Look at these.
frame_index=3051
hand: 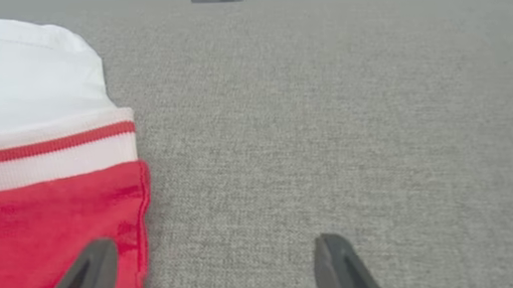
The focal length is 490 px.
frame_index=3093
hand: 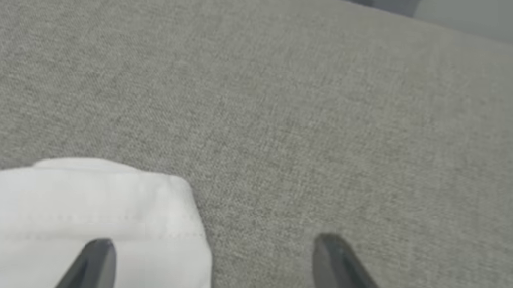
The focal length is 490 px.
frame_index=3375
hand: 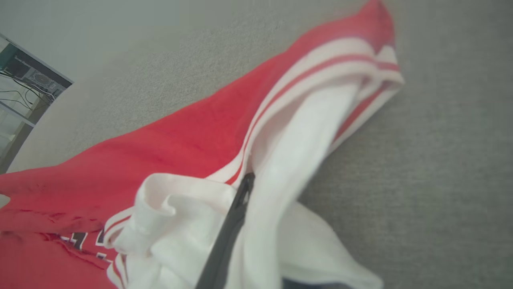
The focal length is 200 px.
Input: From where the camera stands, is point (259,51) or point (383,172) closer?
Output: point (383,172)
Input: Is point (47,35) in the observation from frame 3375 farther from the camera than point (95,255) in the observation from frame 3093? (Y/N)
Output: Y
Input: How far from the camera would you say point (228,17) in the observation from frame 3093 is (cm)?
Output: 18.9cm
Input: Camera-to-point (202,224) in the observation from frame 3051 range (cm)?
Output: 15.1cm
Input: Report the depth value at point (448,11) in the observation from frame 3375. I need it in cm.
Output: 10.6cm
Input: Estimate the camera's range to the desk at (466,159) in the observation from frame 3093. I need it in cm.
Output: 16.1cm
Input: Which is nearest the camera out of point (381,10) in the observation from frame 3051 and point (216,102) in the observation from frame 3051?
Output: point (216,102) in the observation from frame 3051
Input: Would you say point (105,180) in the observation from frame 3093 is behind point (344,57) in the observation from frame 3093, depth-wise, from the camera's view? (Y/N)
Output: N
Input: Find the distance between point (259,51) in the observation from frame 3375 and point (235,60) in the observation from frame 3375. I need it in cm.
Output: 2.2cm
